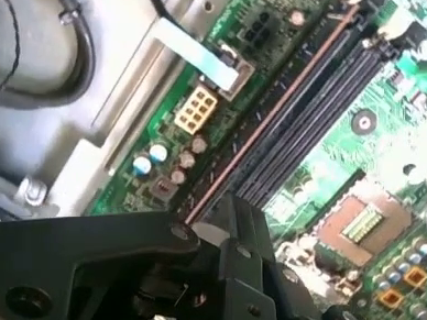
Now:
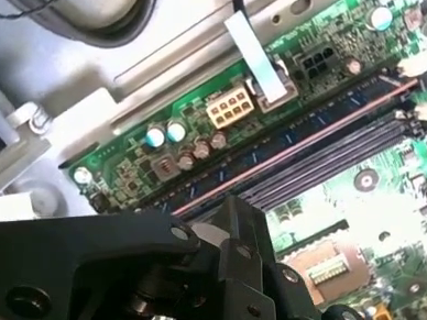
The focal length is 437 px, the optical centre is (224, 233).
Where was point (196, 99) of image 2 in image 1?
[165, 114]
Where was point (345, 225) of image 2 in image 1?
[361, 175]
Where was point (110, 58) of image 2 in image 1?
[79, 110]
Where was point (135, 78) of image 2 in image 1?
[108, 117]
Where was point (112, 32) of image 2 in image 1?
[71, 86]
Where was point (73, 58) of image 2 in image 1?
[49, 123]
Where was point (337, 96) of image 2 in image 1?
[294, 54]
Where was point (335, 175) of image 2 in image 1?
[327, 130]
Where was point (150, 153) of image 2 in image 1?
[146, 180]
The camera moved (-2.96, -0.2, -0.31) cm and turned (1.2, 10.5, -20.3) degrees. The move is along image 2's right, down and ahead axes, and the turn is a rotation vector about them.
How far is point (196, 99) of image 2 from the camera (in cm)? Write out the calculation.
In image 1: (165, 114)
Lens distortion: small
With the camera's turn undone = (165, 114) rotated by (-1.2, -10.5, 20.3) degrees = (128, 92)
Disparity in x = 128 - 196 = -68 px
Pixels from centre = 128 - 224 = -96 px
Depth = (focal length · move right - pixels from centre · move ahead) / disparity = (437 · (-2.96) - (-96) · (-0.31)) / (-68) = (-1293.52 - 29.76) / (-68) = -1323.28 / (-68) = 19.5 cm
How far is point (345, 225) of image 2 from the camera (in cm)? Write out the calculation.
In image 1: (361, 175)
Lens distortion: small
With the camera's turn undone = (361, 175) rotated by (-1.2, -10.5, 20.3) degrees = (288, 222)
Disparity in x = 288 - 345 = -57 px
Pixels from centre = 288 - 224 = 64 px
Depth = (focal length · move right - pixels from centre · move ahead) / disparity = (437 · (-2.96) - 64 · (-0.31)) / (-57) = (-1293.52 - (-19.84)) / (-57) = -1273.68 / (-57) = 22.3 cm
